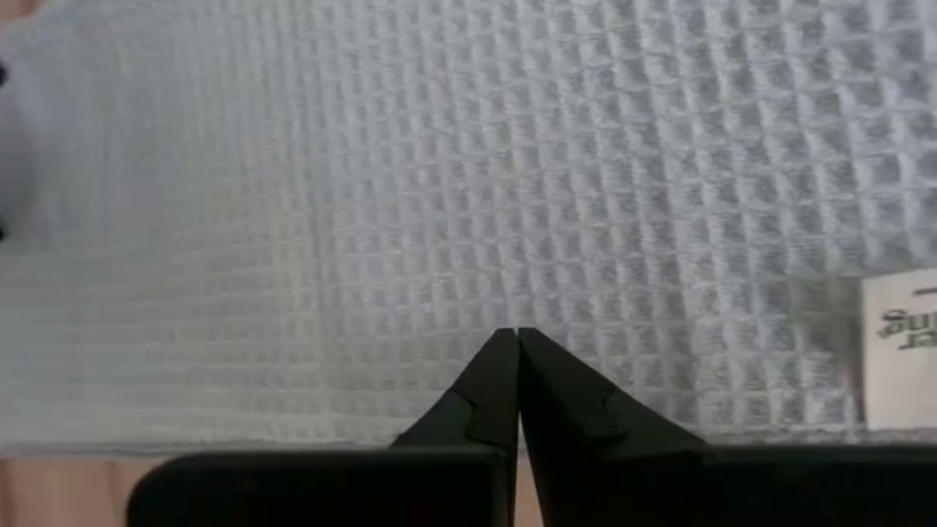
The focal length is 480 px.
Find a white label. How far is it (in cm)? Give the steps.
Location: (896, 349)
Opposite edges: (898, 273), (898, 428)
Size in the image = 428 - 273 = 155 px
Real size ≈ 3.2 cm
Distance = focal length · real size / size in the image = 480 · 3.2 / 155 = 9.9 cm
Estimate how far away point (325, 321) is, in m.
0.149
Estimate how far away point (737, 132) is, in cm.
10.8
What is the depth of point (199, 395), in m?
0.171
